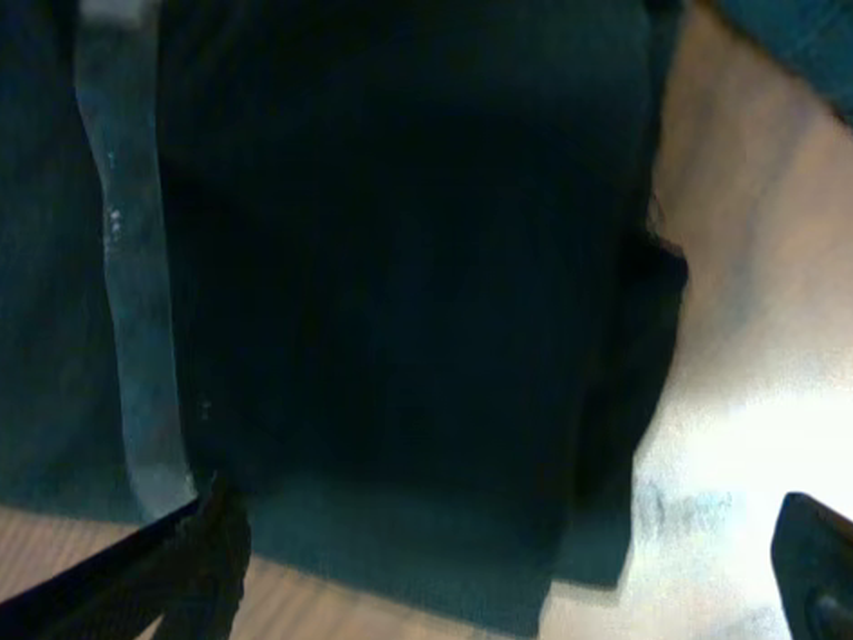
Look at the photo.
The straight-line distance between the gripper tips and the garment at pixel [440, 161] is 8 cm.
